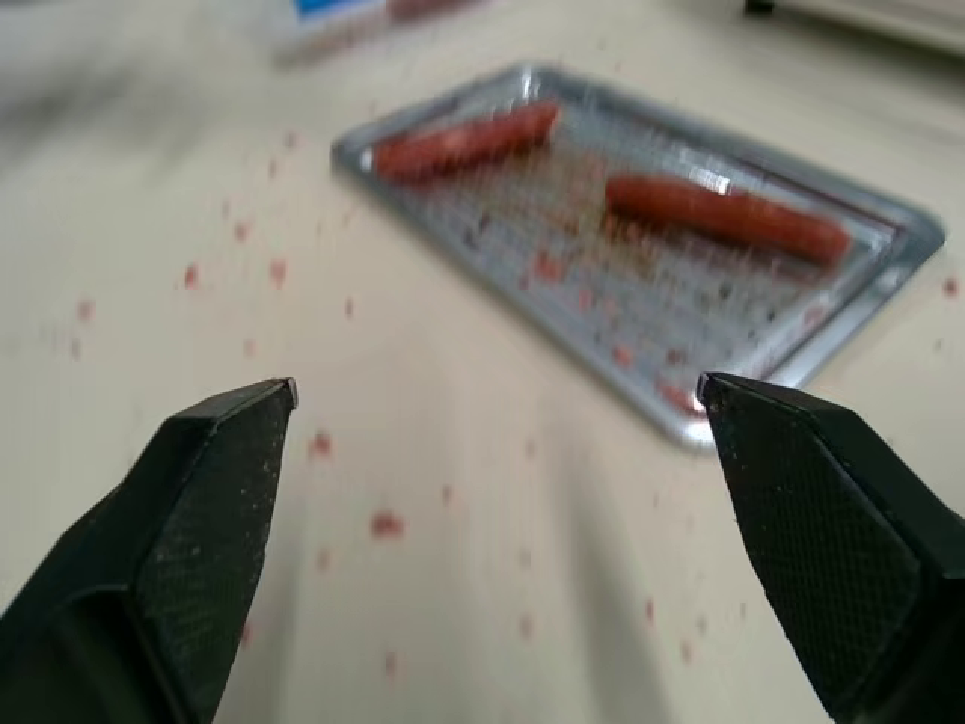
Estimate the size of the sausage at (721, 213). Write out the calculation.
Physical size ~ 9.8 cm
Edge pixels: (608, 184), (849, 246)
Apparent size = sqrt((849 - 608)**2 + (246 - 184)**2) = 249 px
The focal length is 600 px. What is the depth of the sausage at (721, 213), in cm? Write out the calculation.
Distance = focal length * physical size / apparent size = 600 * 9.8 / 249 = 23.6 cm
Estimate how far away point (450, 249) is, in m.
0.26
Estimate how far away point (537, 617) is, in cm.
15.9
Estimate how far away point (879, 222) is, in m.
0.24
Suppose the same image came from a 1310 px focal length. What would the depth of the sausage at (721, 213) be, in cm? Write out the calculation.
Distance = focal length * physical size / apparent size = 1310 * 9.8 / 249 = 51.6 cm
